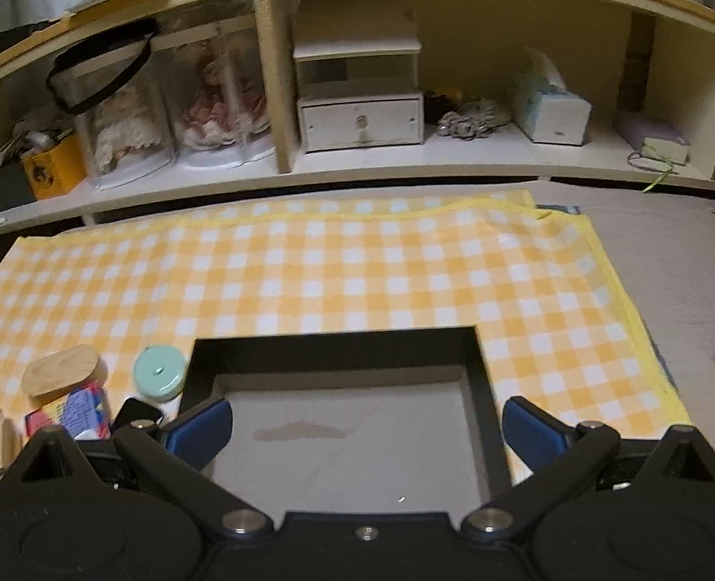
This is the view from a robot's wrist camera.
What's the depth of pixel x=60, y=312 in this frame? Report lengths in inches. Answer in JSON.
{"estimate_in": 15.2}

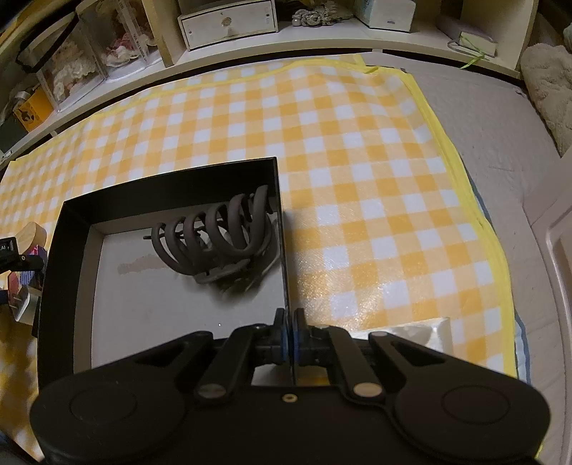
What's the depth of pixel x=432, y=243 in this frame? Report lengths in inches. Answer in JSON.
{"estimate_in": 7.7}

